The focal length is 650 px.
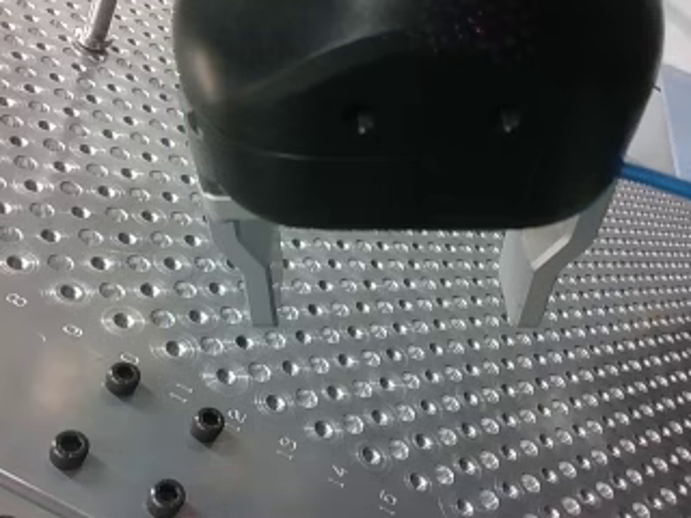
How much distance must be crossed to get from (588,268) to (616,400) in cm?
14.1

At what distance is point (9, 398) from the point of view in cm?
18.7

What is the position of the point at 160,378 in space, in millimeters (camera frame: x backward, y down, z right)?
(-217, 40, -61)

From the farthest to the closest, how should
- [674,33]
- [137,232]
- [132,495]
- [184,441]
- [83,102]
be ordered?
1. [674,33]
2. [83,102]
3. [137,232]
4. [184,441]
5. [132,495]

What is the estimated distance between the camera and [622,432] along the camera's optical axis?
1.084 feet

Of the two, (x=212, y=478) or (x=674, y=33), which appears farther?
(x=674, y=33)

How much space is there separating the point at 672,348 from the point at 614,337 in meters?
0.062

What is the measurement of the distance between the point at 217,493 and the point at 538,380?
190 mm

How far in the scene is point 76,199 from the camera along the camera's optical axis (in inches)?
10.39

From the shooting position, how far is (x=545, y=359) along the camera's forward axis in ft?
1.139

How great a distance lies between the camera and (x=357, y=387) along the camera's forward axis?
0.260 meters

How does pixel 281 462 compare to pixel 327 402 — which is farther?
pixel 327 402

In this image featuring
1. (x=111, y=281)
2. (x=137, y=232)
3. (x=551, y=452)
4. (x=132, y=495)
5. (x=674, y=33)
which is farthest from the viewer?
(x=674, y=33)

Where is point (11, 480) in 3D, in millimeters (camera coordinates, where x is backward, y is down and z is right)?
(-170, 58, -87)

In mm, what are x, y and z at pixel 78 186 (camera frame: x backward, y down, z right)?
(-270, -29, -109)

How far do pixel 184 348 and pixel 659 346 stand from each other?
33.1 cm

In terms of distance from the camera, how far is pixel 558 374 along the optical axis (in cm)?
34.2

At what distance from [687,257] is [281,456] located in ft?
1.723

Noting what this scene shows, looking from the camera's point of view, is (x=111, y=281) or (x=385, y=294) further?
(x=385, y=294)

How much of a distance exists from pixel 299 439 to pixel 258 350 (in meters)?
0.040

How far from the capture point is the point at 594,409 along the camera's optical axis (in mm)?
335

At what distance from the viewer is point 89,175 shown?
0.915ft

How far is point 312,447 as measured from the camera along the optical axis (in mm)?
226
